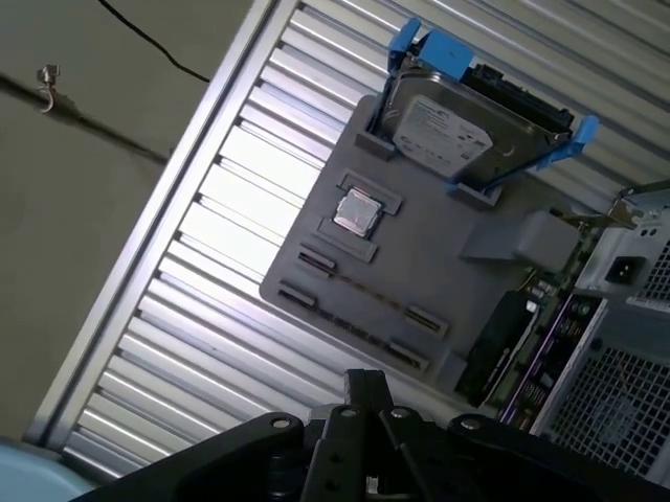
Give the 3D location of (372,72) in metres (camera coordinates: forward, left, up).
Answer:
(0.374, -0.033, 0.166)

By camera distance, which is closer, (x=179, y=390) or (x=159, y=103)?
(x=179, y=390)

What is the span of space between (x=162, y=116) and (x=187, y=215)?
924 millimetres

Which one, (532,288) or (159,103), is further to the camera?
(159,103)

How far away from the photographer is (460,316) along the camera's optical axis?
0.370 meters

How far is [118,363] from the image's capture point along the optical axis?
1.233 feet

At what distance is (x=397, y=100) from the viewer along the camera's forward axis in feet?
0.886

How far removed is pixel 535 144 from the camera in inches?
9.31

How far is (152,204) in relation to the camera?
1.223 feet

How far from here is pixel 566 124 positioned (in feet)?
0.724

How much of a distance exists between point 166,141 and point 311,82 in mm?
911

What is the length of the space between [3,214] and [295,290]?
1206 mm

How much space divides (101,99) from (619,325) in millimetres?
1315

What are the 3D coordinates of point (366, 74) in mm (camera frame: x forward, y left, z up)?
(374, -29, 164)

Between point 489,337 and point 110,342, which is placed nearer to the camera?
point 489,337

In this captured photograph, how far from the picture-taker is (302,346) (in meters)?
0.375

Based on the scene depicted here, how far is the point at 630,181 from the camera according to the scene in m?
0.377
